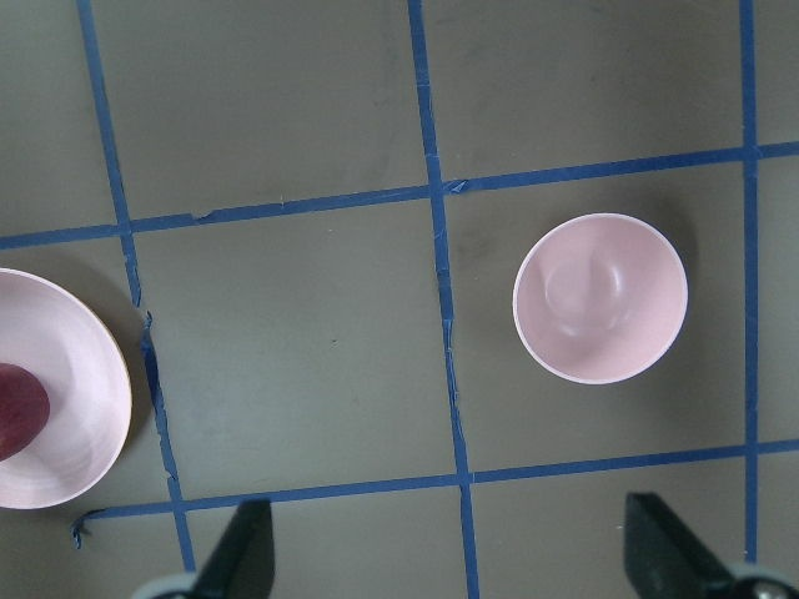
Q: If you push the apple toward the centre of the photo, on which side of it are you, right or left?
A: left
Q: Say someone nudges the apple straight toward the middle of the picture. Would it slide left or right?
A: right
